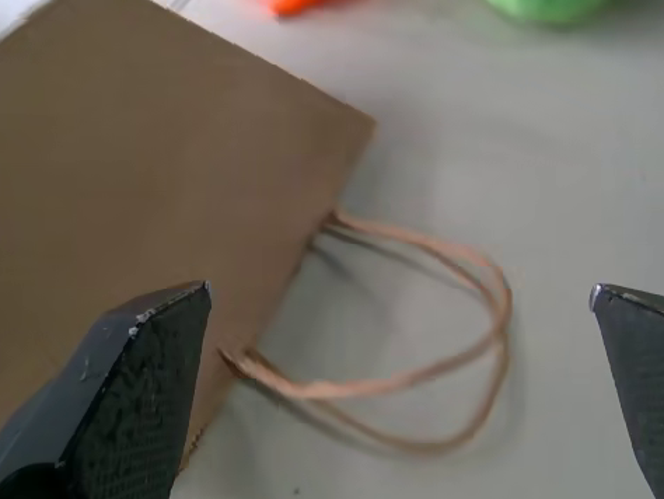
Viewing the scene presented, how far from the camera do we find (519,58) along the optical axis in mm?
301

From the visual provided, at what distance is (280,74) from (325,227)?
3.05 inches

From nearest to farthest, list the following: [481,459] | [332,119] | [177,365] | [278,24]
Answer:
[177,365] → [481,459] → [332,119] → [278,24]

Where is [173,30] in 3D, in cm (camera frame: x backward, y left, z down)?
(-25.9, 7.3, -10.1)

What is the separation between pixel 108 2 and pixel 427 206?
17.0cm

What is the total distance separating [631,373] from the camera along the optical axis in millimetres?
87

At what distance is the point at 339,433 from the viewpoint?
7.54 inches

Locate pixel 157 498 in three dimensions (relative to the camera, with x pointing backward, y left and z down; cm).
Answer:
(-7.4, 2.4, 3.4)

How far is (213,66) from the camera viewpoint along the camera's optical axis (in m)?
0.256

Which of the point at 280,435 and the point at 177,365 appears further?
the point at 280,435

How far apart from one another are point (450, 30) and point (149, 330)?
298 millimetres

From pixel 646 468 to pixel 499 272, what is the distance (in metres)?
0.142

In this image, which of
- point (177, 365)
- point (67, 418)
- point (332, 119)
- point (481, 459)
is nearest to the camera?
point (67, 418)

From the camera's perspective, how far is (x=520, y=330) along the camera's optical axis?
204 mm

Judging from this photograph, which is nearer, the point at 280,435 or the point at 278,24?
the point at 280,435

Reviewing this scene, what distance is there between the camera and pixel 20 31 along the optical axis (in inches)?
9.07

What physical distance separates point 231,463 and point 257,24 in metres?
0.262

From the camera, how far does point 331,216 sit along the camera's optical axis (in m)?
0.248

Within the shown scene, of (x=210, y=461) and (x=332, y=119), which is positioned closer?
(x=210, y=461)

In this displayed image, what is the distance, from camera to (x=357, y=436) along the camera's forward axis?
0.190m

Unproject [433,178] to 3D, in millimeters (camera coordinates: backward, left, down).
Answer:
(-255, -47, -32)

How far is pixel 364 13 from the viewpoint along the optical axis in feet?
1.111
